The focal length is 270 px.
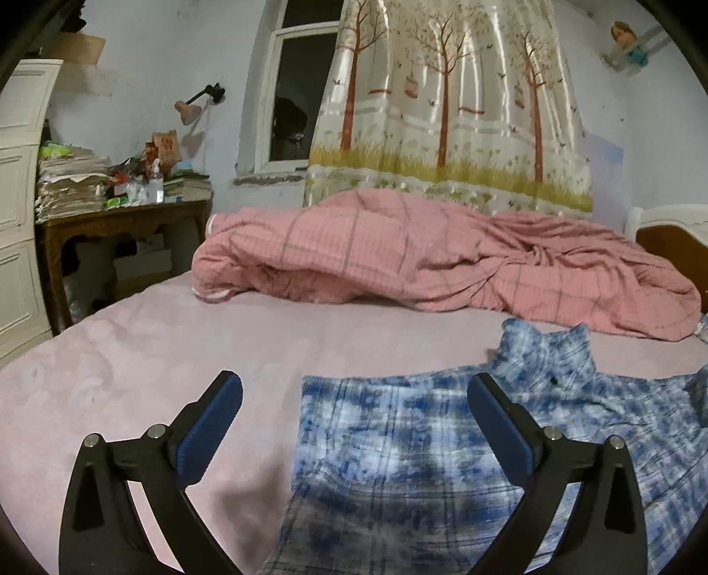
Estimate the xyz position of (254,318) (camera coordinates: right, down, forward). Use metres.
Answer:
(-0.167, 0.040, 0.444)

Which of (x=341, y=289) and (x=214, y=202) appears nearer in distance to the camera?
(x=341, y=289)

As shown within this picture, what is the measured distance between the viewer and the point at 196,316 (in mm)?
429

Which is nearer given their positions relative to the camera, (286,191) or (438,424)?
(438,424)

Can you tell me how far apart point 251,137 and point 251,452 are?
1525mm

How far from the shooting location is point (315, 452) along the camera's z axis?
0.622 feet

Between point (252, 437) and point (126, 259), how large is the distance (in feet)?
4.334

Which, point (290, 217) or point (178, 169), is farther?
point (178, 169)

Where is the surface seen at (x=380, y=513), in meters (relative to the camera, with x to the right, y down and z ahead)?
(0.019, 0.148, 0.140)

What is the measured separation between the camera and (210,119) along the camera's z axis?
1.119m

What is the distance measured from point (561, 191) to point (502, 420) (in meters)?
1.328

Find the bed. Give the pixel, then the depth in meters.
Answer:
(155,354), 0.298 meters

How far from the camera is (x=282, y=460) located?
0.185m

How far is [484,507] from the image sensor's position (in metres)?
0.137

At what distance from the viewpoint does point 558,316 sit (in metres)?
0.474

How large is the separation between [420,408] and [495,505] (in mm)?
125

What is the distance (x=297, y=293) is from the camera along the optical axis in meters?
0.538

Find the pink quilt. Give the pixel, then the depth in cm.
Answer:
(443,261), 55.0 cm

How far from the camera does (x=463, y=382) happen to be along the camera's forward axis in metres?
0.291

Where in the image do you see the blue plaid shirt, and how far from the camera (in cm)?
(425, 447), 20.0 cm
